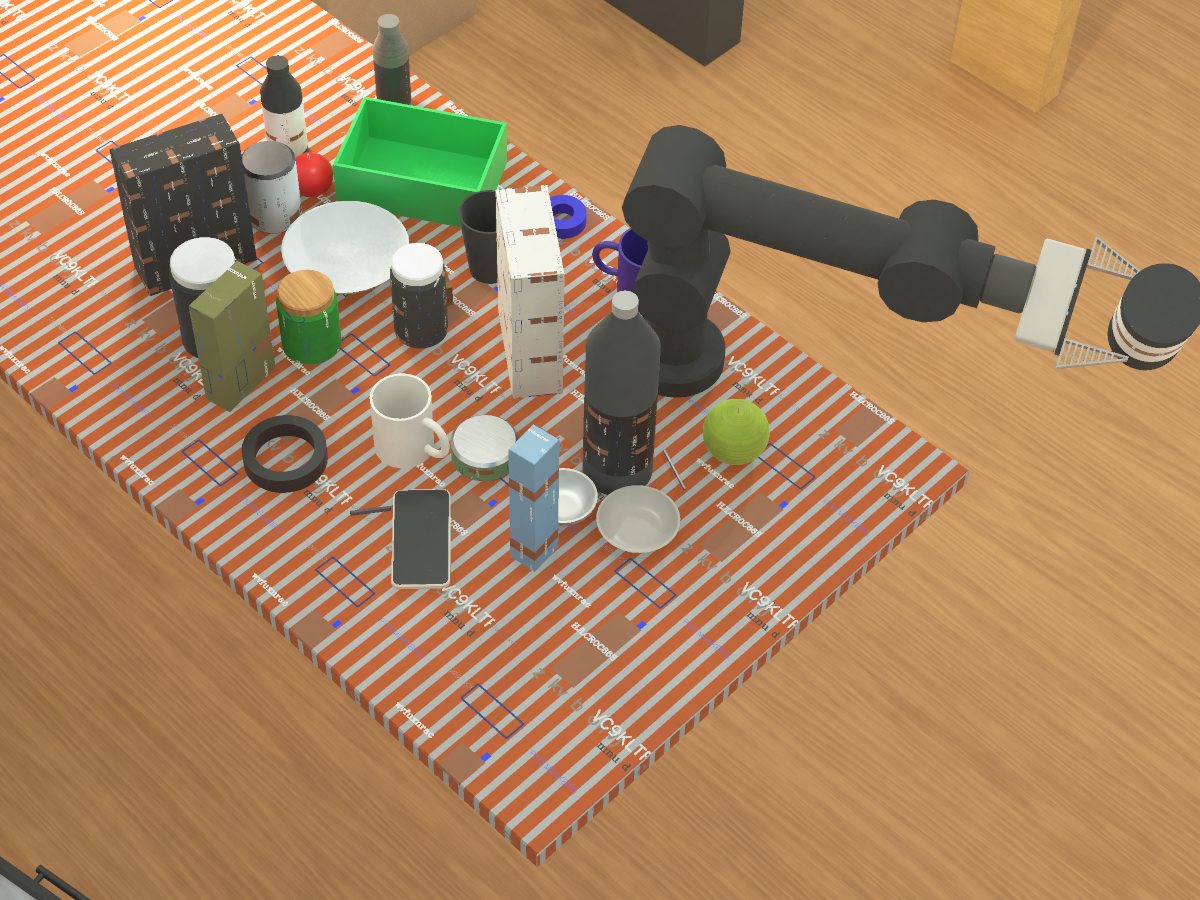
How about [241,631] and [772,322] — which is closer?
[241,631]

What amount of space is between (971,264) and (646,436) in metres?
0.436

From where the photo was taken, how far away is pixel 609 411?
8.381 ft

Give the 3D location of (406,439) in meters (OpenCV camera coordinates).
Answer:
(-0.238, -0.013, 2.656)

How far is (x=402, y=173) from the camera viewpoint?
302.1 centimetres

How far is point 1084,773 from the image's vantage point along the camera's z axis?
3.462 meters

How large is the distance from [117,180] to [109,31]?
0.522 m

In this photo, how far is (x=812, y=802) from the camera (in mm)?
3418

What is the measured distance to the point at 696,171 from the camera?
8.320 ft

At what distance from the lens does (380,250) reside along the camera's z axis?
292.5 cm

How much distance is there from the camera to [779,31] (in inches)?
179.78

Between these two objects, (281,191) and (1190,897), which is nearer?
(281,191)

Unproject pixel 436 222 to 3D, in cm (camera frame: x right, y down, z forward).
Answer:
(-22.4, -31.2, 296.6)

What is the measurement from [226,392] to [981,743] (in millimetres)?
1441

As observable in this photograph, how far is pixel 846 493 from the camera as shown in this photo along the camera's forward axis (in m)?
2.691

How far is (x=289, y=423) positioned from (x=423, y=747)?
49.0cm

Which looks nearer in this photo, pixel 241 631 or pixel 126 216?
pixel 126 216

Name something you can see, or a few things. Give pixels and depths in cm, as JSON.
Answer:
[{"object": "bowl", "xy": [638, 519], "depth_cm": 265.4}, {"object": "box", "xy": [534, 497], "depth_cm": 248.9}]
